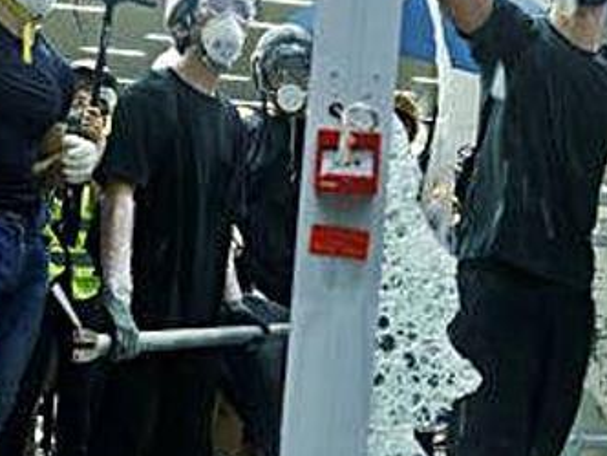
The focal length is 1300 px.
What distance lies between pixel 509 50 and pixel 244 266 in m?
1.88

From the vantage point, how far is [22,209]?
2972mm

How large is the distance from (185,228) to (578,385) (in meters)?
1.19

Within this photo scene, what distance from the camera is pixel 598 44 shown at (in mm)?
2460

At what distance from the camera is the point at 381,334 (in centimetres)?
218

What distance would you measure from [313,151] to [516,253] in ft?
1.52

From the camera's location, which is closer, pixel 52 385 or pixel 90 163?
pixel 90 163

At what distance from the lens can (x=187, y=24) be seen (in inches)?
130

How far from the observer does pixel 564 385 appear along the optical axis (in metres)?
2.41

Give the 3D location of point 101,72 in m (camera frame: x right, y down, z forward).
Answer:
(-0.62, -0.48, 4.16)

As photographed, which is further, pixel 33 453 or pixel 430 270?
pixel 33 453

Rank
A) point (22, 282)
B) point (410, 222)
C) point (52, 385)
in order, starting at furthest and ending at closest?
1. point (52, 385)
2. point (22, 282)
3. point (410, 222)

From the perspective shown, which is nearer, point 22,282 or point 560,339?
point 560,339

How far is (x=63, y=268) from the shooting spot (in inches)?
172

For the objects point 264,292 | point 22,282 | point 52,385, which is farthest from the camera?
point 52,385

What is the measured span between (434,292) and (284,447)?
0.37 metres

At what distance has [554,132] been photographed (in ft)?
7.74

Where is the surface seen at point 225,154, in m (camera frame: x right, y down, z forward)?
(-0.19, -0.18, 3.32)

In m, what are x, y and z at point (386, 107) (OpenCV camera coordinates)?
(0.13, -0.19, 2.09)

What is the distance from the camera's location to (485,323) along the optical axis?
7.58 feet

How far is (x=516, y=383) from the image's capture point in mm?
2339

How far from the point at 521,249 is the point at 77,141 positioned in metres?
1.56

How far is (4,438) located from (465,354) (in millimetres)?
1975
